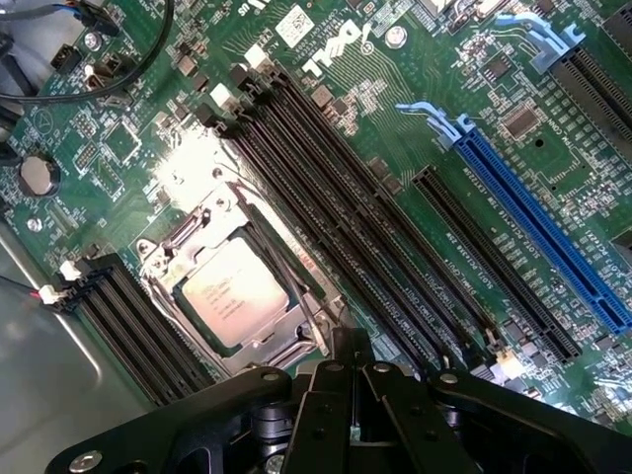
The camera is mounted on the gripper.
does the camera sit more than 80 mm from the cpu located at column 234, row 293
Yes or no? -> Yes
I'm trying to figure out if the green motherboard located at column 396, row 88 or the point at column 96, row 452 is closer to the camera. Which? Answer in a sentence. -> Pretty sure it's the point at column 96, row 452.
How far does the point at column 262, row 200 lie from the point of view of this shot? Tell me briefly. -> Approximately 171 mm.
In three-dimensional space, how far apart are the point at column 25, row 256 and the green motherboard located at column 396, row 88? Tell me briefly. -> Looks like 213 mm.
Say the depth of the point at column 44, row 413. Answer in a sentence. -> It's roughly 174 mm from the lens.
